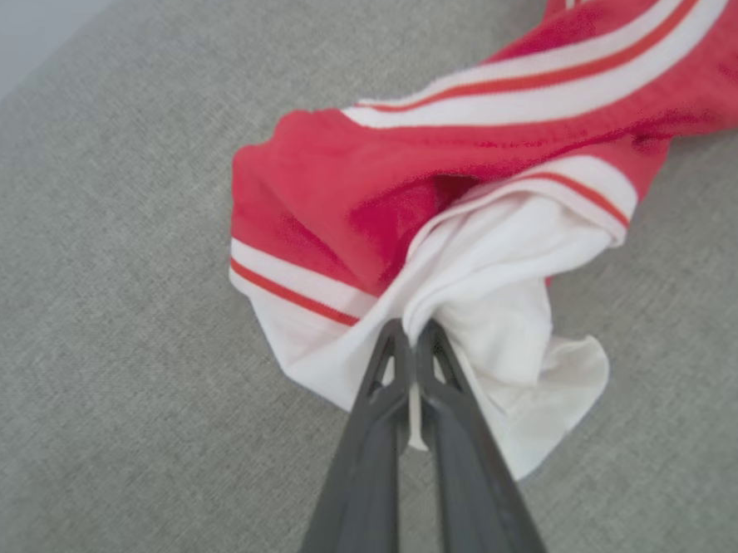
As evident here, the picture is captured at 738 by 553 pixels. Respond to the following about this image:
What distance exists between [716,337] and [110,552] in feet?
0.784

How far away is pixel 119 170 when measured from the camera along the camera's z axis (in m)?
0.210

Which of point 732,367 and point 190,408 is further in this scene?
point 190,408

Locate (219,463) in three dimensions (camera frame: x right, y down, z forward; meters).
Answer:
(-0.056, 0.071, 0.161)

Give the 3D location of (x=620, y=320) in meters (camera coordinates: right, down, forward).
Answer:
(0.087, 0.015, 0.134)

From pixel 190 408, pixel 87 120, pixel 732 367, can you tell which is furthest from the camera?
pixel 87 120

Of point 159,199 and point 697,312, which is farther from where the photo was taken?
point 159,199

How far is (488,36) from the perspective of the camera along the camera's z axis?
0.563 ft

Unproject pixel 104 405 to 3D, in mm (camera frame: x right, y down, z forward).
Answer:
(-110, 54, 182)

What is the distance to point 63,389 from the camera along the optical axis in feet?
0.625

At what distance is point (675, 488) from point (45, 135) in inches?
12.85

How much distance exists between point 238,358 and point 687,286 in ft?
0.554

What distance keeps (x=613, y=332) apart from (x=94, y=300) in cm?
21.7

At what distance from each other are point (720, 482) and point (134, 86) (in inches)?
12.00

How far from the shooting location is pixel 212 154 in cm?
19.6

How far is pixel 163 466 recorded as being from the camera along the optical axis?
0.168m

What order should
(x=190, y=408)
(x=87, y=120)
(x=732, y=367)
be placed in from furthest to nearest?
(x=87, y=120)
(x=190, y=408)
(x=732, y=367)

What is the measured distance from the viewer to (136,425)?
175 mm

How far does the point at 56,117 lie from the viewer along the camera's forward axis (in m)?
0.231

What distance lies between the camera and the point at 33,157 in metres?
0.230

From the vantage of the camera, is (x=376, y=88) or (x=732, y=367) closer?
(x=732, y=367)

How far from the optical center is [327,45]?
0.194 meters

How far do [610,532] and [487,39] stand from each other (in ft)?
0.639
